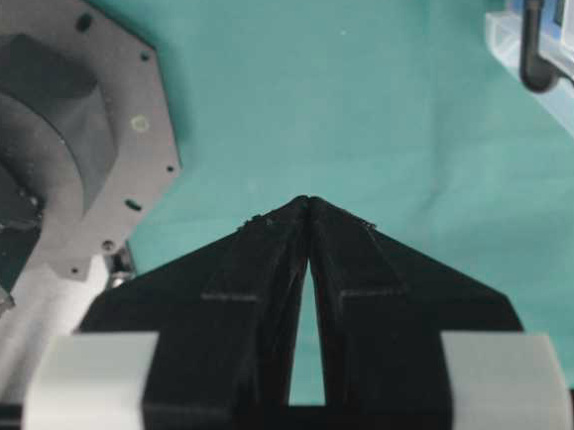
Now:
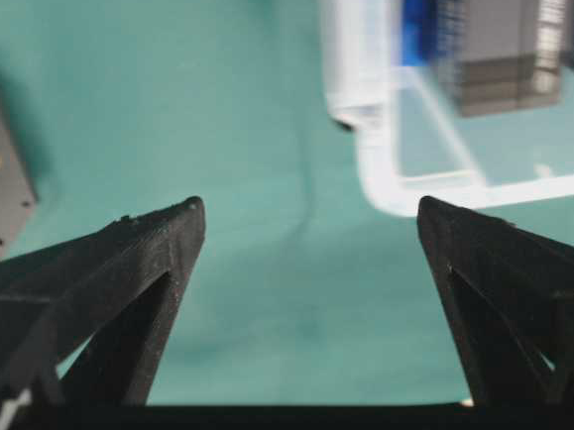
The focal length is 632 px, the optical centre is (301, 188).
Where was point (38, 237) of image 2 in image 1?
[169, 205]
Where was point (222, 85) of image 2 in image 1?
[376, 54]
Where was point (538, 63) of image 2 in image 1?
out of view
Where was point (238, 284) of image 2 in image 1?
hidden
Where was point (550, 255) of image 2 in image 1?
on the gripper
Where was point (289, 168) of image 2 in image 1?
[429, 142]
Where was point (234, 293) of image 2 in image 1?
hidden
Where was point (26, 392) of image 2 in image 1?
on the gripper
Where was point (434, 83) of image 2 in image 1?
out of view
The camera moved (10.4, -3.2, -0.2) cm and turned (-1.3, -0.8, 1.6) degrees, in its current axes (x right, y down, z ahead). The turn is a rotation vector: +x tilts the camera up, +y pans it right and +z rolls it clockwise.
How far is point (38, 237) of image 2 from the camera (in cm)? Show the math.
Match in image 1: (169, 205)
Lens distortion: small
Corrected for the turn = (169, 205) rotated by (1.3, 0.8, -1.6) degrees = (179, 194)
Parallax in x = 179 - 38 = 141 px
Pixels from centre = 179 - 301 = -122 px
Depth = (focal length * move right - pixels from centre * move ahead) / parallax = (632 * 10.4 - (-122) * (-0.2)) / 141 = (6572.8 - 24.4) / 141 = 6548.4 / 141 = 46.4 cm
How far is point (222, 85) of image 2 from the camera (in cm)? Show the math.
Match in image 1: (376, 54)
Lens distortion: small
Corrected for the turn = (376, 54) rotated by (1.3, 0.8, -1.6) degrees = (381, 37)
Parallax in x = 381 - 222 = 159 px
Pixels from centre = 381 - 301 = 80 px
Depth = (focal length * move right - pixels from centre * move ahead) / parallax = (632 * 10.4 - 80 * (-0.2)) / 159 = (6572.8 - (-16)) / 159 = 6588.8 / 159 = 41.4 cm
